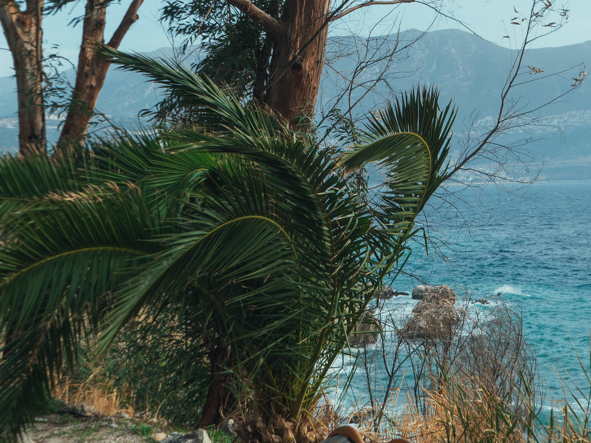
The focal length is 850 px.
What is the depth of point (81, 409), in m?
7.262
